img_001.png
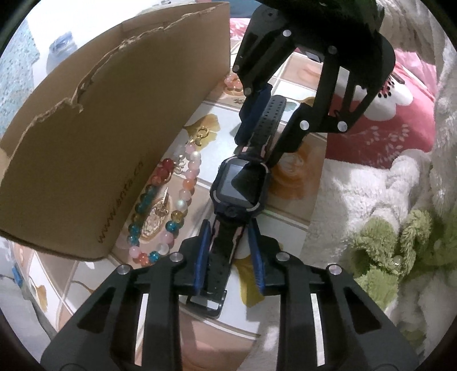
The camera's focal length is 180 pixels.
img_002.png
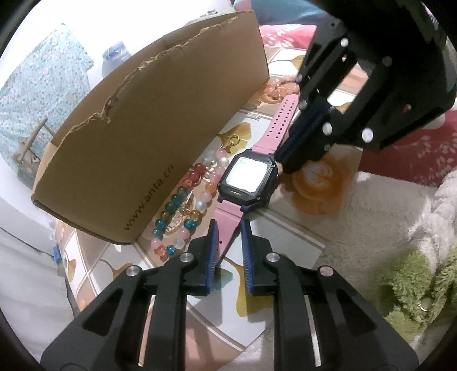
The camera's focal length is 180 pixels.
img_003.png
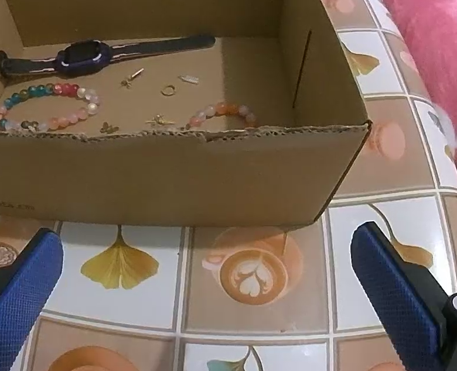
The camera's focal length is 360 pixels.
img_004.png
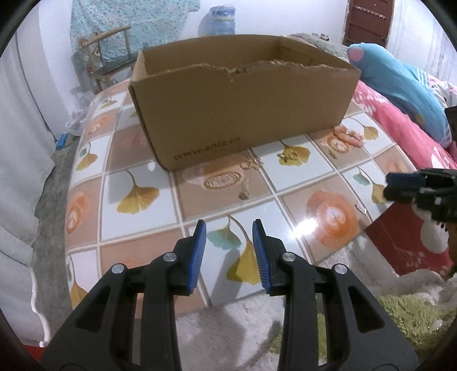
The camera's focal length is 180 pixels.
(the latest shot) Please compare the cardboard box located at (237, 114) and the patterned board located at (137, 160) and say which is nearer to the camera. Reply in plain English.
The closer one is the cardboard box.
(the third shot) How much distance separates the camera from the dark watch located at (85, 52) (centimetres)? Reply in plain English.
The camera is 31.6 centimetres from the dark watch located at (85, 52).
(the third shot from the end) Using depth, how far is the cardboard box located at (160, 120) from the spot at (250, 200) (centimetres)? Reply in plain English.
Estimated: 8.6 centimetres.
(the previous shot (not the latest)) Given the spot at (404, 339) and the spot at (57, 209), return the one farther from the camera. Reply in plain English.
The farther one is the spot at (57, 209).
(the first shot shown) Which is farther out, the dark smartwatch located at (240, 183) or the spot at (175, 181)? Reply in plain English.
My answer is the spot at (175, 181).
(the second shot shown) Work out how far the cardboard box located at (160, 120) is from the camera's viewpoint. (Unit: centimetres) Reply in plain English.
The depth is 11.6 centimetres.
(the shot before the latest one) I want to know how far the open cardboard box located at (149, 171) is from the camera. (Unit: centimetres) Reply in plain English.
18.2 centimetres, roughly.
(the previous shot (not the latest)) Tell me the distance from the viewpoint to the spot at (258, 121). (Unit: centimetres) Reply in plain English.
30.0 centimetres from the camera.
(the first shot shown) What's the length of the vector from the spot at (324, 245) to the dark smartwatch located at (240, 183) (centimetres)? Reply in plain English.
8.4 centimetres or so.
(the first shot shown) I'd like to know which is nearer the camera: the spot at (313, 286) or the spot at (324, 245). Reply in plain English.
The spot at (313, 286), I think.
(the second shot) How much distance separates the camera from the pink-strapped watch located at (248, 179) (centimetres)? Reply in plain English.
The camera is 12.3 centimetres from the pink-strapped watch located at (248, 179).
